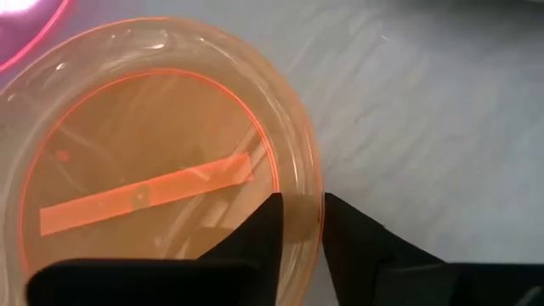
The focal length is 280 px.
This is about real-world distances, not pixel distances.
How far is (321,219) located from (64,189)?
12.4cm

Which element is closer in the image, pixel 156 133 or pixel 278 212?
pixel 278 212

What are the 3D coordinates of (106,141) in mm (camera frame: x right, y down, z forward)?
(-83, -7, 134)

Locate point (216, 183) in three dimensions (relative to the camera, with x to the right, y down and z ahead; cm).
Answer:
(-2.6, 1.2, 12.4)

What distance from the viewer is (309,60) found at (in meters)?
0.126

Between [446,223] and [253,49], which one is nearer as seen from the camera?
[446,223]

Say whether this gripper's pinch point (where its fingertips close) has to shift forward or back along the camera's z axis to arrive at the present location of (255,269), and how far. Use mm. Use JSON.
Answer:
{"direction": "back", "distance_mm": 64}

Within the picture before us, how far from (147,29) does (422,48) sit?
135 millimetres

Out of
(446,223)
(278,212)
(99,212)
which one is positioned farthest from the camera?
(99,212)

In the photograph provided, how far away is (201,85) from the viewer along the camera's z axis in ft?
0.441

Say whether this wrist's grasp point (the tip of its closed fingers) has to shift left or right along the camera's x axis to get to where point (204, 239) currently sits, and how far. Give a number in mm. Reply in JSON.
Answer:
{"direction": "left", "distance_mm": 41}

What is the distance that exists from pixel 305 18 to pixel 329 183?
0.258ft

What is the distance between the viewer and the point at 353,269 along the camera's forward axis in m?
0.071

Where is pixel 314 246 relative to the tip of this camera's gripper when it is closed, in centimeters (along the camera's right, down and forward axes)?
(0.7, 1.9, 0.6)

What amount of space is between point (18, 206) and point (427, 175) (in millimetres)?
190

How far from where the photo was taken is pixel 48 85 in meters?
0.145

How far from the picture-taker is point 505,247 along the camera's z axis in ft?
0.340

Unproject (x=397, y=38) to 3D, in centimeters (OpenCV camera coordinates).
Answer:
(5.6, -5.3, 12.4)

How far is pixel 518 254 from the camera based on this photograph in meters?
0.103

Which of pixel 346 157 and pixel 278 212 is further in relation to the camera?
pixel 346 157

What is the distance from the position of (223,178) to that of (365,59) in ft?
0.276

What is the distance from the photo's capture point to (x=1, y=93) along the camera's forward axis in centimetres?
14.5

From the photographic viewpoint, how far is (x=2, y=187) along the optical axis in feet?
0.446

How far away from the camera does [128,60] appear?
14.2cm

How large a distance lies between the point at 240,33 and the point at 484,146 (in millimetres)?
118

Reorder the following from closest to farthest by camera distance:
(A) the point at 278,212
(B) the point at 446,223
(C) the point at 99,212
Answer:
(A) the point at 278,212
(B) the point at 446,223
(C) the point at 99,212

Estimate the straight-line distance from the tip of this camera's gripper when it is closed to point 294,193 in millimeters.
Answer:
11
